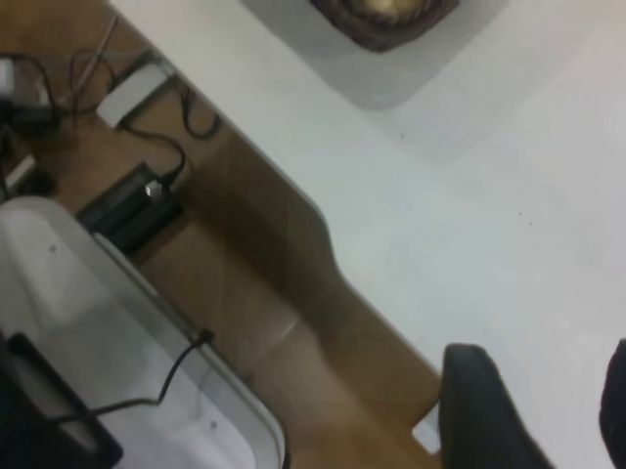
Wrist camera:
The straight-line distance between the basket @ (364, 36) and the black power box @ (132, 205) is 1017 mm.
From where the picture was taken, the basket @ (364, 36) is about 386 mm away.
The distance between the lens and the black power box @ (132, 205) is 1310 mm.
